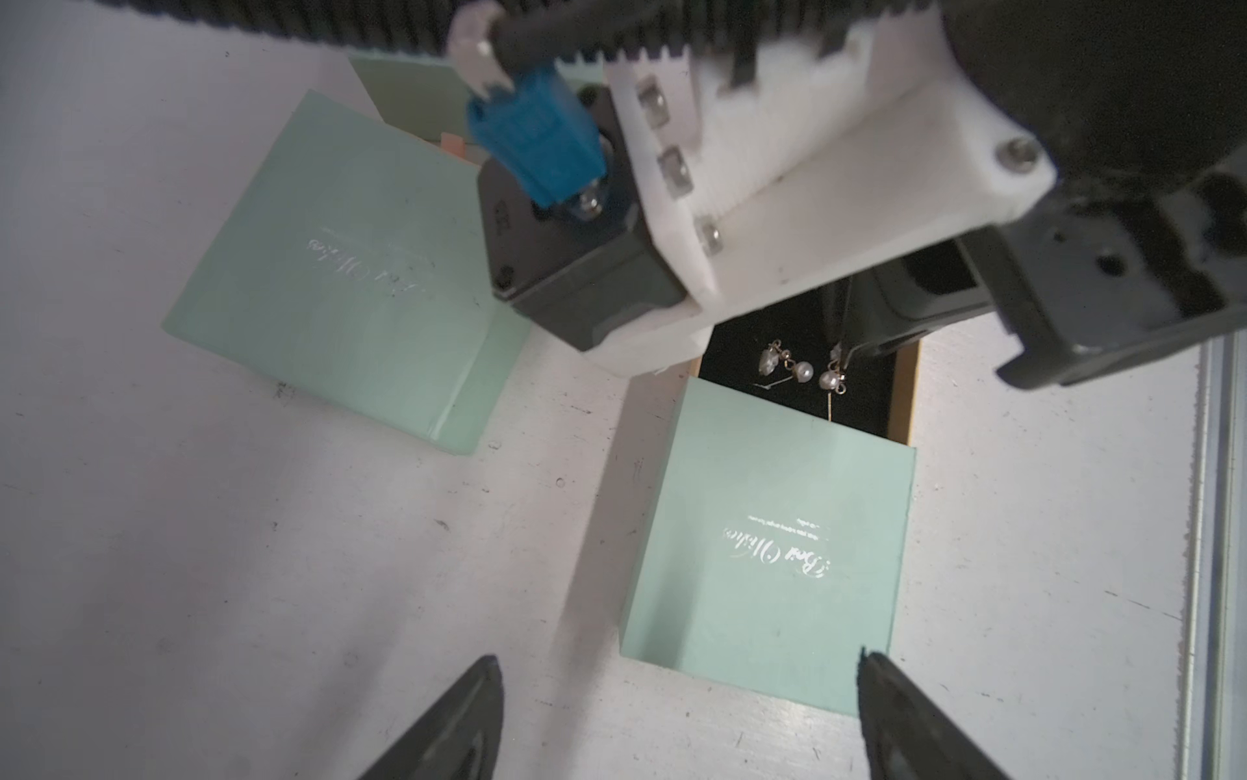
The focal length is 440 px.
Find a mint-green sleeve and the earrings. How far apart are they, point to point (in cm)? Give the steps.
Mint-green sleeve: at (769, 540), depth ≈ 15.3 cm
Earrings: at (777, 355), depth ≈ 19.0 cm
Difference across the image ≈ 6.6 cm
Depth difference = 19.0 − 15.3 = 3.7 cm
Total distance = √(difference across the image² + depth difference²) = √(6.6² + 3.7²) = 7.6 cm
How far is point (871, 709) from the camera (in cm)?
8.0
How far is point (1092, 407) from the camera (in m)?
0.215
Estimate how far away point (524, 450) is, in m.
0.177
